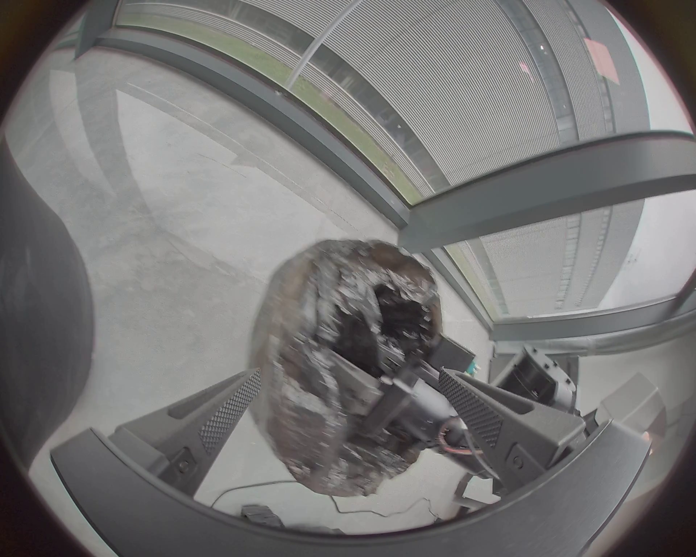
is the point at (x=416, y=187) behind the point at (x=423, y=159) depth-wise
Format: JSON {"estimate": true}
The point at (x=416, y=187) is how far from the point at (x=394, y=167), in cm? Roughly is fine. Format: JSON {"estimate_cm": 10}
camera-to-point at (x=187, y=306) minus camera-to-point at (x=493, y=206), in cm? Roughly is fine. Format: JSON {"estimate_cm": -14}
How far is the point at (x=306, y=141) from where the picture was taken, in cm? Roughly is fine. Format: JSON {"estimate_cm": 39}
